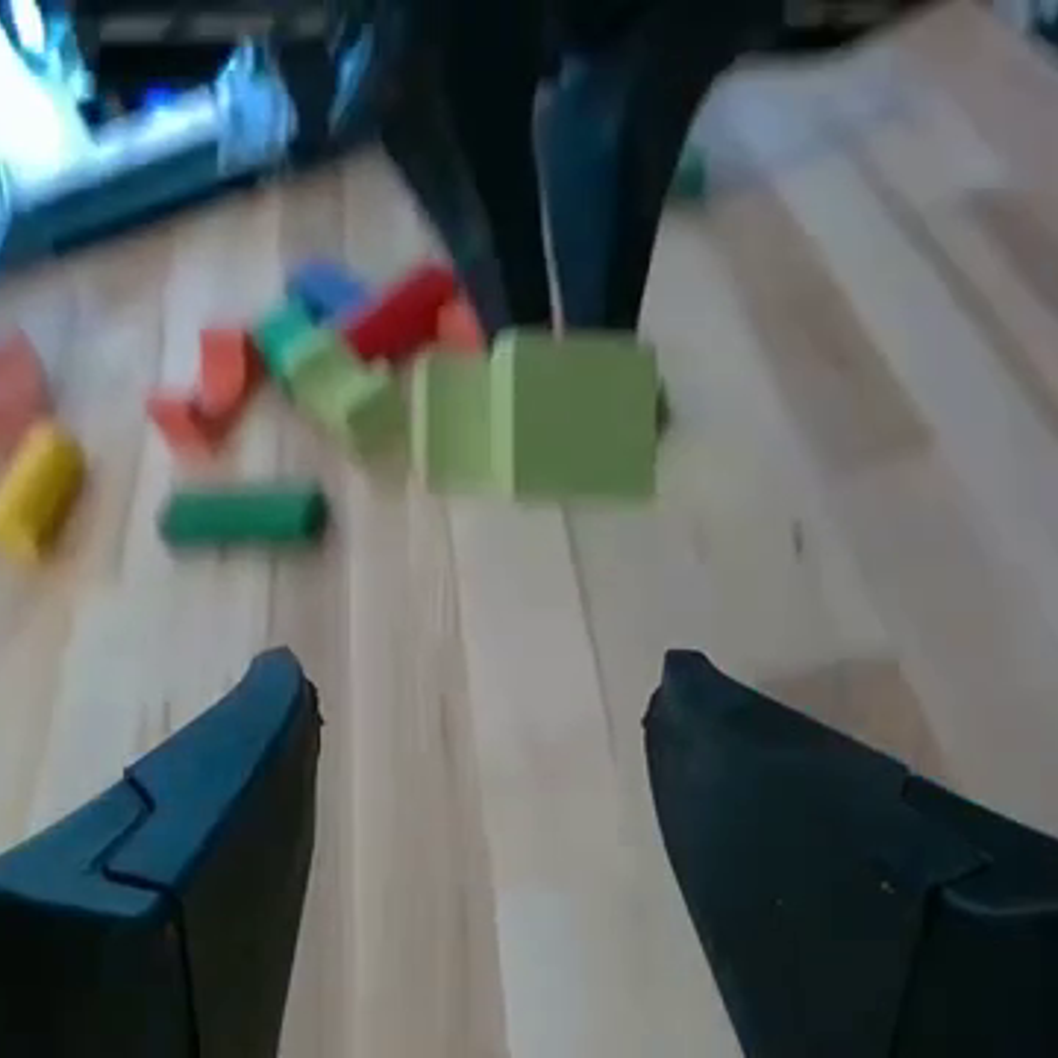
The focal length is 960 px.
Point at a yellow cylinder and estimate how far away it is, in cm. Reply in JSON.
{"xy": [33, 498], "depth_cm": 45.7}
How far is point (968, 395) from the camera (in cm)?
34.2
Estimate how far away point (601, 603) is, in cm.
33.7
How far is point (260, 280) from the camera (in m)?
0.56
